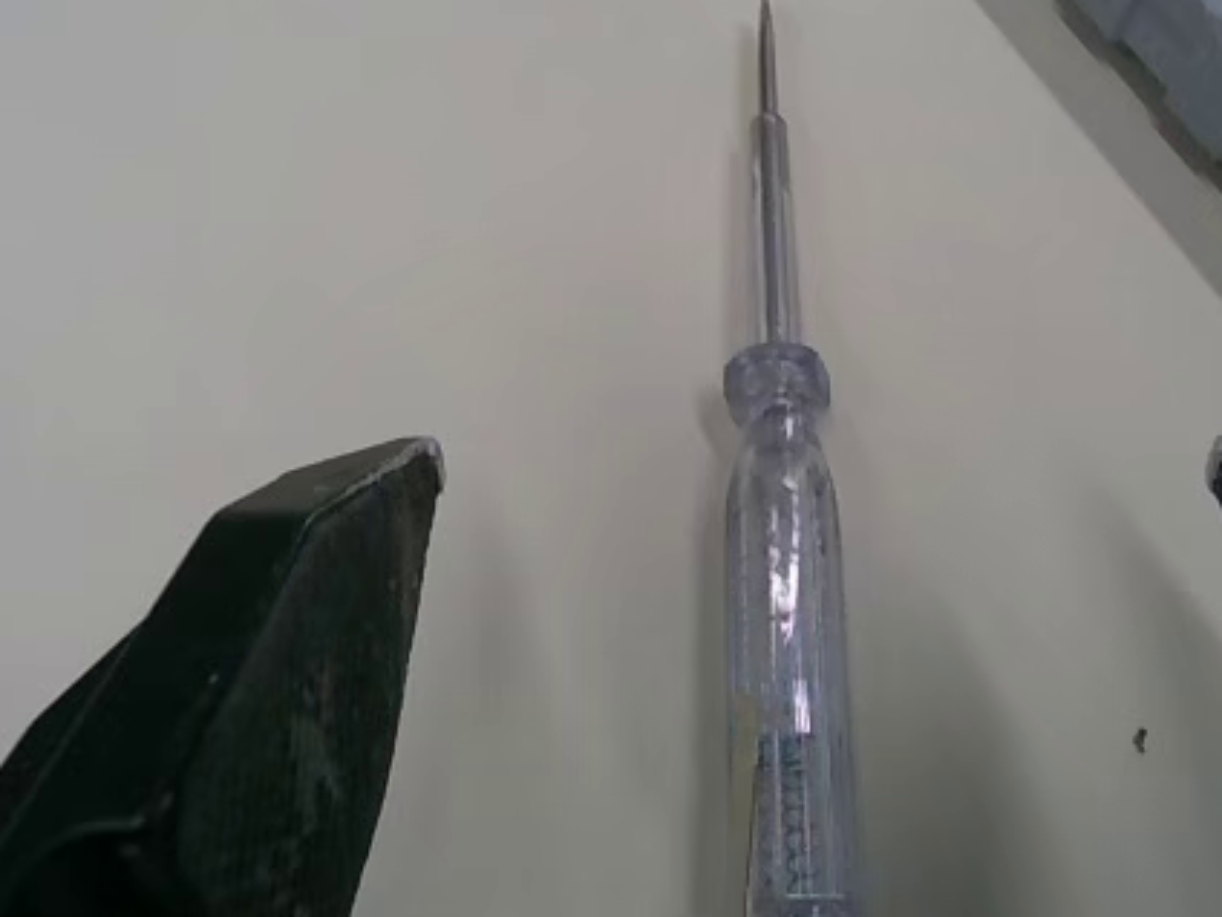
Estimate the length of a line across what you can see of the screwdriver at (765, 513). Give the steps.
True size ~ 1.2 cm
Endpoints: (727, 514), (837, 512)
Size in pixels = sqrt((837 - 727)**2 + (514 - 512)**2) = 110 px
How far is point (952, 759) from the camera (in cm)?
11.9
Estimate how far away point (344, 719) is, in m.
0.08
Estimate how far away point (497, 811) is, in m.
0.11
